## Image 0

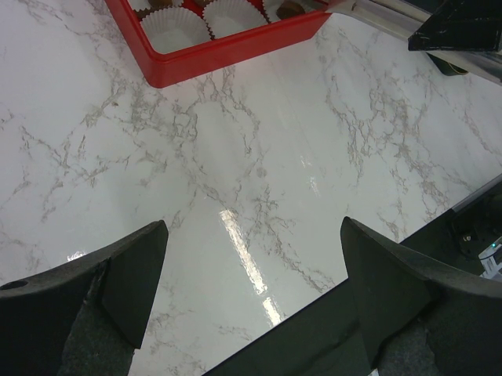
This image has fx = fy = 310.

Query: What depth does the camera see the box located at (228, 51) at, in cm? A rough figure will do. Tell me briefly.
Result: Somewhere near 34 centimetres.
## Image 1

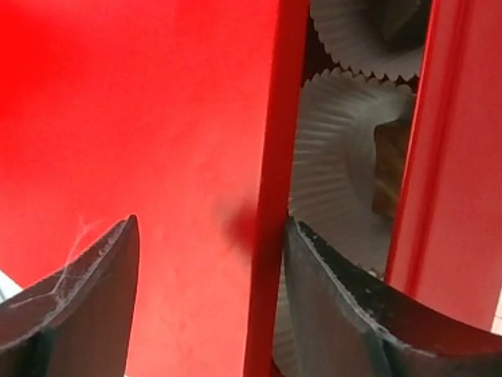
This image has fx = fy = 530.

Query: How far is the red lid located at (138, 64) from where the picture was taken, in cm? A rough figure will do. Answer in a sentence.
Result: It's about 18 centimetres away.
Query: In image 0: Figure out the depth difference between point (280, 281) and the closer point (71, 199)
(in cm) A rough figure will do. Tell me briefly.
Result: Approximately 6 centimetres.
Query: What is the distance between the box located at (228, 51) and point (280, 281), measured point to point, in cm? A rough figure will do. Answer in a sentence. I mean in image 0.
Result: They're about 27 centimetres apart.
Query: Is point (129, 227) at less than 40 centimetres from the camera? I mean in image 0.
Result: Yes
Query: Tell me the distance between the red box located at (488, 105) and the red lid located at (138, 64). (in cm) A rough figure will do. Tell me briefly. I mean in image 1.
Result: Close to 11 centimetres.
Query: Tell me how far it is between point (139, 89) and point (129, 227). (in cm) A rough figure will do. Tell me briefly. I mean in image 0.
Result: Looks like 15 centimetres.
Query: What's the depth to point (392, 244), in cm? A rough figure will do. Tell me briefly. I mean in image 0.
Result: Close to 11 centimetres.
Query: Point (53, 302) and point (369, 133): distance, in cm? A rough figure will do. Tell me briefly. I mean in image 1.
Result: Looks like 15 centimetres.
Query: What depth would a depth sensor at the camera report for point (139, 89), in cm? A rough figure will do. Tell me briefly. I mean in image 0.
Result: About 34 centimetres.
